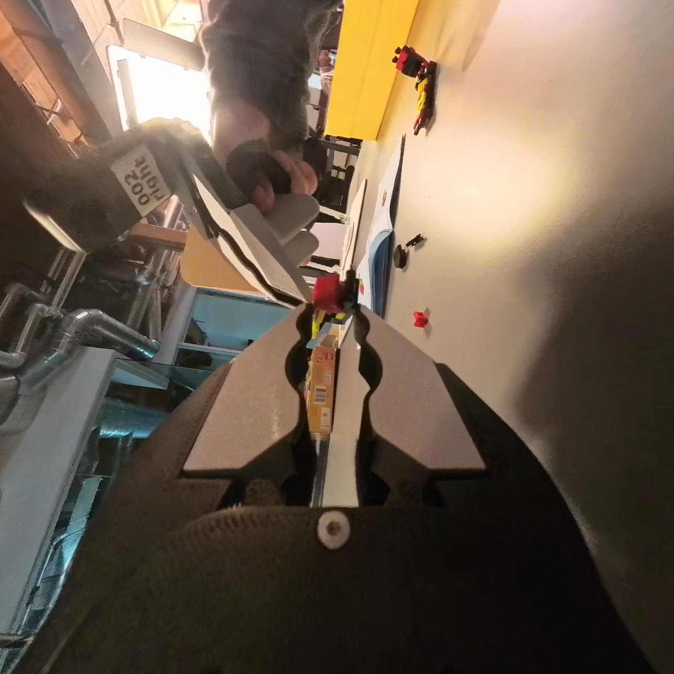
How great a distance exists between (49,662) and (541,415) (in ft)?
0.438

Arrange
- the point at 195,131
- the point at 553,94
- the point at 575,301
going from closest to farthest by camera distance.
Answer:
1. the point at 575,301
2. the point at 553,94
3. the point at 195,131

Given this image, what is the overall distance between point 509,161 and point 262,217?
13.5 cm

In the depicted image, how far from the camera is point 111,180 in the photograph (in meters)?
0.186

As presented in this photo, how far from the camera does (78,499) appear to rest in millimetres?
2867

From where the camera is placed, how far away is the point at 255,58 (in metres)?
0.191

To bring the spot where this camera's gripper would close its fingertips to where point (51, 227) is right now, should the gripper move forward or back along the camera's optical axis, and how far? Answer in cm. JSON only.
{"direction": "forward", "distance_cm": 2.5}

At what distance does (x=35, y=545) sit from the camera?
6.918 feet

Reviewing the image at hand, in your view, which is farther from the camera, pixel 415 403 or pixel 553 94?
pixel 553 94

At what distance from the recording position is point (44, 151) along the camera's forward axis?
2.271 metres

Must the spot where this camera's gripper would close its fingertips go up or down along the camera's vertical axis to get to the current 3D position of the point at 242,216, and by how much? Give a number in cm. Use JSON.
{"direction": "up", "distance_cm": 5.1}

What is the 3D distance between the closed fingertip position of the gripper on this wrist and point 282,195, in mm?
88

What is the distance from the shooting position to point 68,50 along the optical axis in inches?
75.52

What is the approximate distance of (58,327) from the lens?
8.126 feet

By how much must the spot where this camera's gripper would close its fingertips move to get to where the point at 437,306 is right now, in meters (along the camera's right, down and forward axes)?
(0.070, -0.006, 0.045)

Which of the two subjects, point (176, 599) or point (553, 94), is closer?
point (176, 599)

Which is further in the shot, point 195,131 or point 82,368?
point 82,368

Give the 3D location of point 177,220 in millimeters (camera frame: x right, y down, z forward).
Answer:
(-2016, -1463, 3565)

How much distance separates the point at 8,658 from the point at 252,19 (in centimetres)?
426.4

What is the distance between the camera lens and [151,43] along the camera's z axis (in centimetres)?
72.5

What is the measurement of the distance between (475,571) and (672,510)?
0.061 meters

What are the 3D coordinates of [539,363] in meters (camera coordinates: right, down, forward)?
(0.078, 0.010, 0.110)

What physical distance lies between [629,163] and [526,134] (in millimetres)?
66

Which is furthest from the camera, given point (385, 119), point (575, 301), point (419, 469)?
point (385, 119)

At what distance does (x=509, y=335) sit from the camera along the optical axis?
0.416 feet

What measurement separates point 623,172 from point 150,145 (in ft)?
0.849

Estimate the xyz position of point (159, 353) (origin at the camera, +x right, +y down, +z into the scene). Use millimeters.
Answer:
(-2417, 222, 3851)
